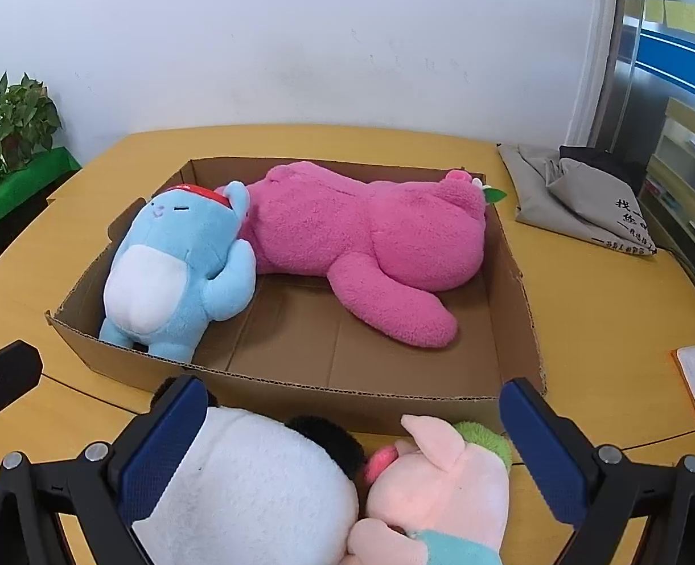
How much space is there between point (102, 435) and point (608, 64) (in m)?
1.237

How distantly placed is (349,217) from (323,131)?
562 mm

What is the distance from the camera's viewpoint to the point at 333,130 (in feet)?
2.716

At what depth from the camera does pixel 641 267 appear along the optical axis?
1.543 ft

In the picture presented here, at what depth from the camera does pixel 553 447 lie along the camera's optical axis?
0.233 feet

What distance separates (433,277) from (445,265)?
18 millimetres

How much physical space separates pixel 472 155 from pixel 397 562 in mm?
805

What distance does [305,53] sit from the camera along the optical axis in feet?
2.408

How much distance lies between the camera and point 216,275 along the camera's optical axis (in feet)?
1.098

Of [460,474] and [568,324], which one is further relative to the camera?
[568,324]

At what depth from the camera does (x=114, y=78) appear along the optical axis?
771 millimetres

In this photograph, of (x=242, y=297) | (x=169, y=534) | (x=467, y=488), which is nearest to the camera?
(x=169, y=534)

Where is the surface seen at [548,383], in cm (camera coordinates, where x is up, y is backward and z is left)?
(-11.0, -32.3, -21.6)

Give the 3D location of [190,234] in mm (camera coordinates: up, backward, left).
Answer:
(44, -307, 149)

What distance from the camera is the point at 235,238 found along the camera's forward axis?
35.4 cm

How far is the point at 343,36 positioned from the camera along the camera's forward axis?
0.697 metres

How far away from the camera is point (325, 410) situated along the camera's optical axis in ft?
0.834

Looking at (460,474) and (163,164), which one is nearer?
(460,474)

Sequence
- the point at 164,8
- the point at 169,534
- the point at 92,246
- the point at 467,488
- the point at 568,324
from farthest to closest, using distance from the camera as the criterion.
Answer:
the point at 164,8, the point at 92,246, the point at 568,324, the point at 467,488, the point at 169,534

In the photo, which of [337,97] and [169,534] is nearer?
[169,534]

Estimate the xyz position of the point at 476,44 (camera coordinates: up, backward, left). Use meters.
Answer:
(0.574, -0.665, -0.311)

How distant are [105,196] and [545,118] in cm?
109.0

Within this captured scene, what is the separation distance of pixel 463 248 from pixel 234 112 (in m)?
0.799
